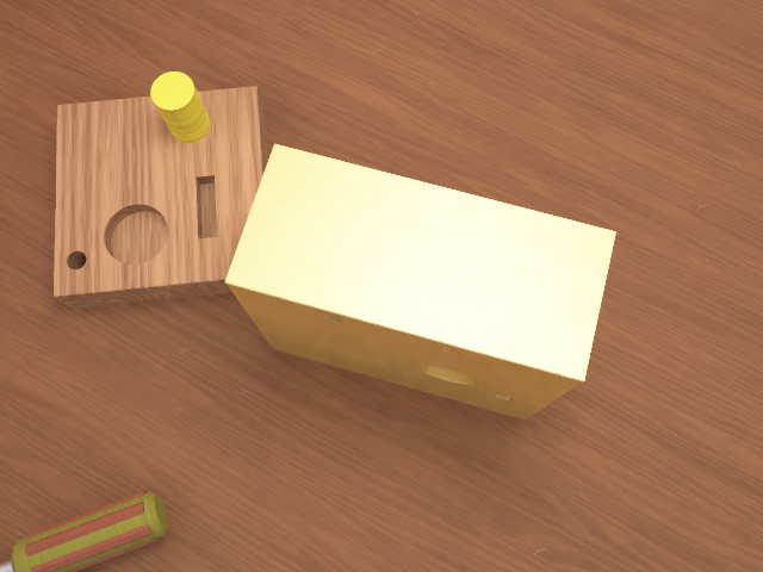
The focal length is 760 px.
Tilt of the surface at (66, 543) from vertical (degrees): 82 deg
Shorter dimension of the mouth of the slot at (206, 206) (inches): 0.4 in
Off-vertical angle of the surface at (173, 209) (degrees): 90 deg
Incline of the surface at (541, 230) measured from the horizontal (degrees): 0 deg
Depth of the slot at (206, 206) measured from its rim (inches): 0.4 in
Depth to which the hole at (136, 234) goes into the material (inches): 0.4 in
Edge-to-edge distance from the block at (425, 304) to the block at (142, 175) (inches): 0.4 in
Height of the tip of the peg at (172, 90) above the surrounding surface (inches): 1.6 in
